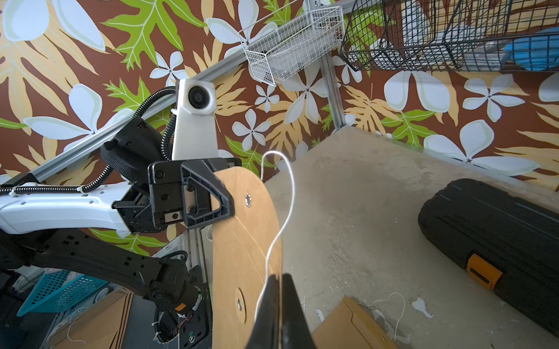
Q: How far left or right of the fingertips is the black case at [500, 242]?
A: The left/right displacement of the black case at [500, 242] relative to the tool tip is 35.0 cm to the right.
Q: Quick check: fingertips to the black case at [500, 242], along the approach axis, how far?
A: The forward offset of the black case at [500, 242] from the gripper's fingertips along the tool axis is 17.2 cm.
